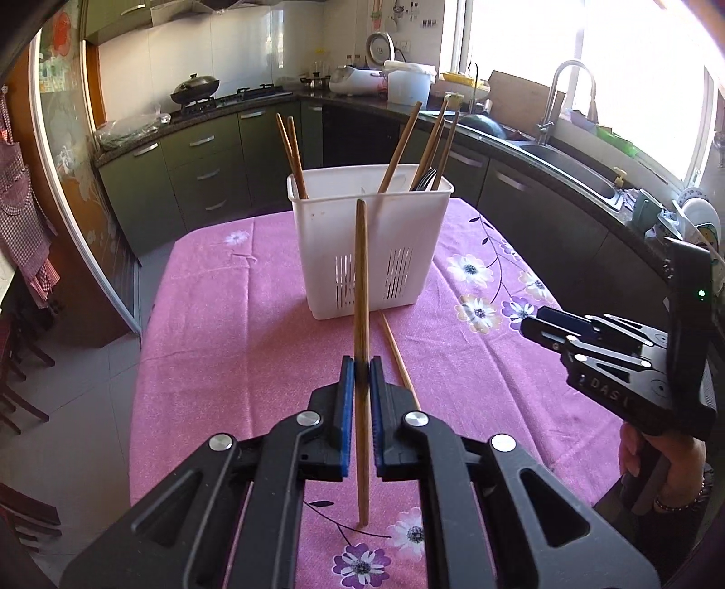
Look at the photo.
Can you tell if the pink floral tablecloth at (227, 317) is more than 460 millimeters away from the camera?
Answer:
No
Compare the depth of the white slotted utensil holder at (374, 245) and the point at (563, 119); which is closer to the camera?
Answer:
The white slotted utensil holder at (374, 245)
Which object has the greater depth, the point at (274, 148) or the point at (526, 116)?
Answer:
The point at (274, 148)
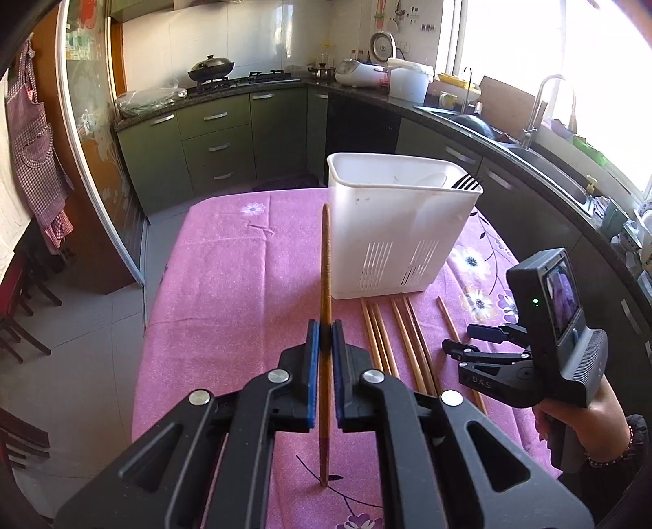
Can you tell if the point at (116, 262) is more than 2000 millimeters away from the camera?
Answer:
No
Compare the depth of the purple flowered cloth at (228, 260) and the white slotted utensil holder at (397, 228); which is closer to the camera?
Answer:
The white slotted utensil holder
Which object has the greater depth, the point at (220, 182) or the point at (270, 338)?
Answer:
The point at (220, 182)
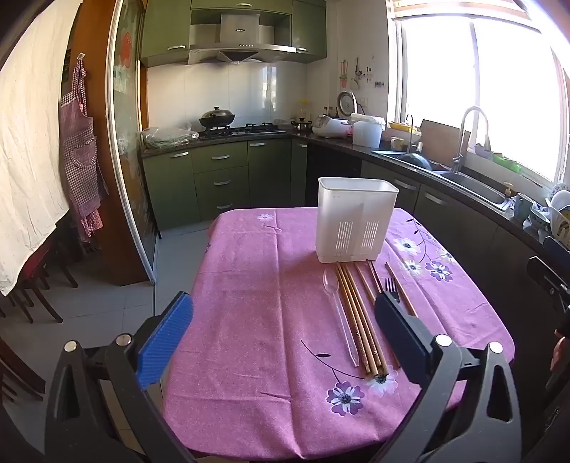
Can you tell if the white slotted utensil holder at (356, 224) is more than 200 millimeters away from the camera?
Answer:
Yes
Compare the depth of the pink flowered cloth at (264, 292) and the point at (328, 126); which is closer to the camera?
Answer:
The pink flowered cloth at (264, 292)
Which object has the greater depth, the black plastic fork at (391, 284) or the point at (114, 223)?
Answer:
The point at (114, 223)
